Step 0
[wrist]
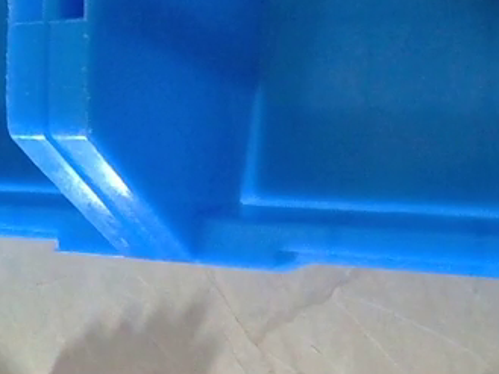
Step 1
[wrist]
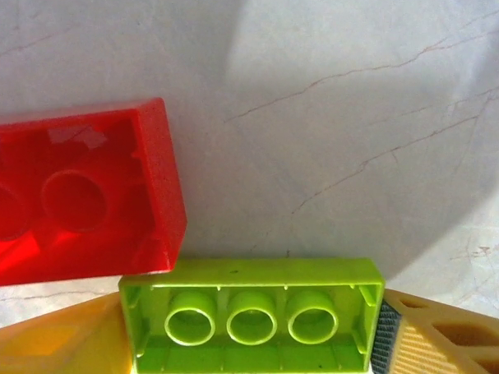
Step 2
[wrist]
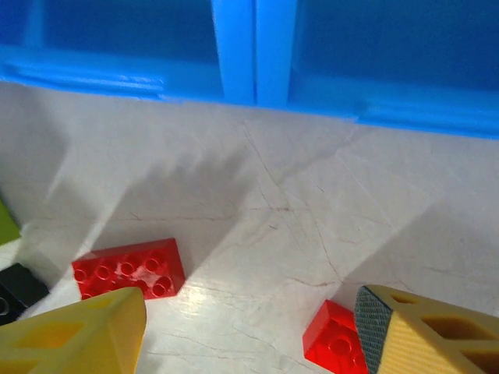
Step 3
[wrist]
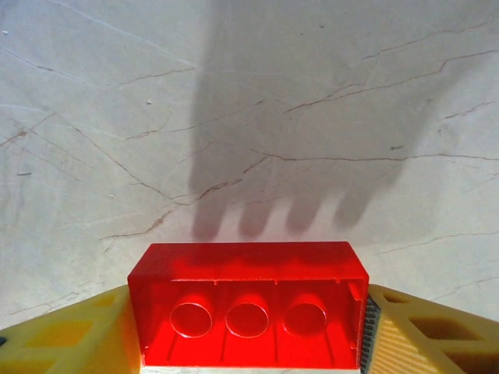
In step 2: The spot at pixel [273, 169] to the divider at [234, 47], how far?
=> 9.7 cm.
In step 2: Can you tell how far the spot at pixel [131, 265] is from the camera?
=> 18.1 cm.
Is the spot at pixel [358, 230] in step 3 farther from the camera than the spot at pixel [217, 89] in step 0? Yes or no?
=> No.
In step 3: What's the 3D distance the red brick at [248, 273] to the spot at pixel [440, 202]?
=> 7.3 cm.
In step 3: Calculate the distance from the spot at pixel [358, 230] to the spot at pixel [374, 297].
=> 3.2 cm.
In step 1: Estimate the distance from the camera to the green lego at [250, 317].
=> 8.7 cm.
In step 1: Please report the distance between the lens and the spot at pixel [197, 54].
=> 7.0 cm.
